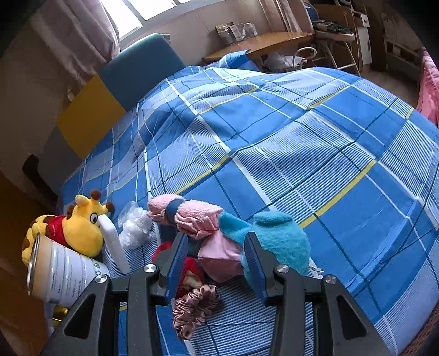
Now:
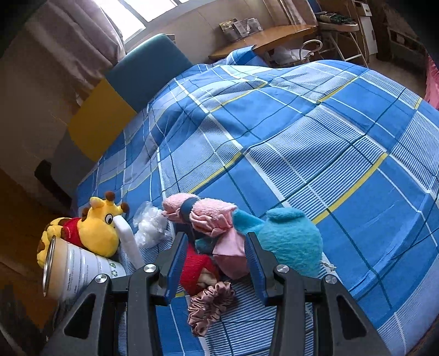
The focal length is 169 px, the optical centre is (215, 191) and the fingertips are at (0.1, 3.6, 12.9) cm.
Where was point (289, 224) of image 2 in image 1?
[277, 228]
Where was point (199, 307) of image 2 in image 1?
[184, 310]
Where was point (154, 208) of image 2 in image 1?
[139, 209]
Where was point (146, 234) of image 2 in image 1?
[131, 235]
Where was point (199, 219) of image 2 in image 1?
[185, 221]
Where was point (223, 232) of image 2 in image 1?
[208, 234]
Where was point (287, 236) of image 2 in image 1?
[275, 240]
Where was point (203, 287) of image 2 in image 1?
[188, 289]
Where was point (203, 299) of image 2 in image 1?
[188, 302]
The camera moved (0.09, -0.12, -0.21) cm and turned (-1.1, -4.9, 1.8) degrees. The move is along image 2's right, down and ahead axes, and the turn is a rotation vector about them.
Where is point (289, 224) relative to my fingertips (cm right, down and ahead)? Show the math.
Same point in image 1: (277, 228)
Lens distortion: small
Without the rotation = (277, 228) rotated by (1.1, 4.9, -1.8) degrees = (295, 224)
Parallax in x = 295 - 289 = 6 px, too small to triangulate
Depth ≈ 11.5 cm
Right of the camera ≈ 5.5 cm
Down from the camera ≈ 2.4 cm
Offset = (right, down, depth) - fingertips = (5.5, 2.4, 11.5) - (0.1, 3.6, 12.9) = (5.4, -1.2, -1.4) cm
Between the fingers? no
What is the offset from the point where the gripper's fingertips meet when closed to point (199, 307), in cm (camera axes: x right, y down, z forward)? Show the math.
Same point in image 1: (184, 310)
Lens distortion: too large to triangulate
Depth ≈ 14.1 cm
Right of the camera ≈ -1.6 cm
Down from the camera ≈ 11.7 cm
Offset = (right, down, depth) - fingertips = (-1.6, 11.7, 14.1) - (0.1, 3.6, 12.9) = (-1.7, 8.1, 1.2) cm
Between the fingers? no
